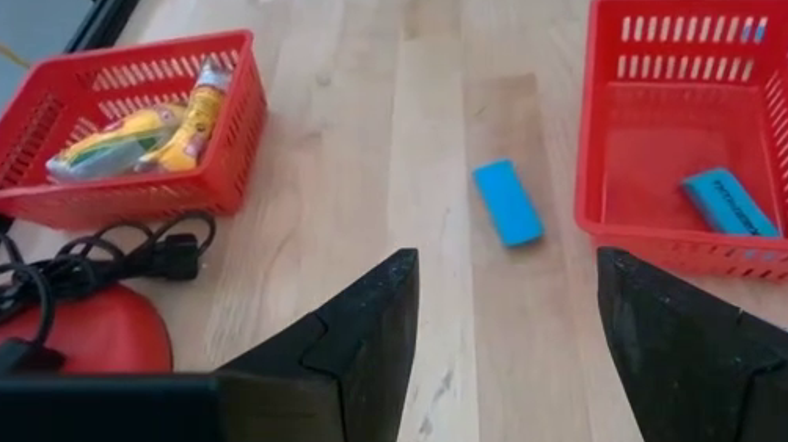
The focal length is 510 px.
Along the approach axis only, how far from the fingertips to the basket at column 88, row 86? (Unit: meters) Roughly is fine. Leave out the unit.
0.25

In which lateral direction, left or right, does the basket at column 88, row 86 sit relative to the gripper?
left

